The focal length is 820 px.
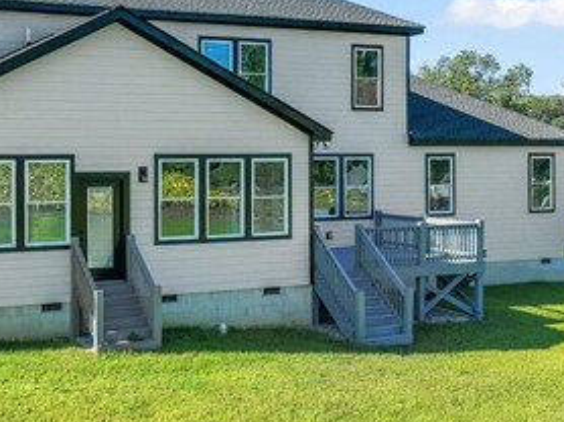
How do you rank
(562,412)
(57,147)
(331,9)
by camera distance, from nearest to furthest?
(562,412)
(57,147)
(331,9)

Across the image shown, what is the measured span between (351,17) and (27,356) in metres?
10.5

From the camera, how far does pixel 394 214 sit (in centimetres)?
1939

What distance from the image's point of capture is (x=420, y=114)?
2096 centimetres

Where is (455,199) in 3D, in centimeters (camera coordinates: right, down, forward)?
(411, -31, 2028)

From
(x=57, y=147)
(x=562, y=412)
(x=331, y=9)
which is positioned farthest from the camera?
(x=331, y=9)

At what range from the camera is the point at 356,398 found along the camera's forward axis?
10939 millimetres

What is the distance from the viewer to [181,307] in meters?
14.2

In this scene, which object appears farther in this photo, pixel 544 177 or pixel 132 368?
pixel 544 177

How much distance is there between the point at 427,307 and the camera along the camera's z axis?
16.7 meters

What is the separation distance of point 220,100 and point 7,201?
409 centimetres

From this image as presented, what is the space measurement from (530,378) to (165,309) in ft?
18.9

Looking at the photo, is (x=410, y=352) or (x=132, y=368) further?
(x=410, y=352)

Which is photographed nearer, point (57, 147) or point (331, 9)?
point (57, 147)

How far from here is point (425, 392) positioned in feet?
37.2

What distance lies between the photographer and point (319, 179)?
18.4 metres

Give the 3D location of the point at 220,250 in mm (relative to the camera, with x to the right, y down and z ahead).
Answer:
(-1105, 682, 14545)

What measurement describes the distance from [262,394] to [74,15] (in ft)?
26.7

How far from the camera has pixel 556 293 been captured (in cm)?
1990

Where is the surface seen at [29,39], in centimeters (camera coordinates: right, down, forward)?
(-464, -314, 1446)

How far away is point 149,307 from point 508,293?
32.3 ft

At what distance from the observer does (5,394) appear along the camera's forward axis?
1022 cm

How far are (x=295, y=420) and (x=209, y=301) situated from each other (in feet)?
15.8
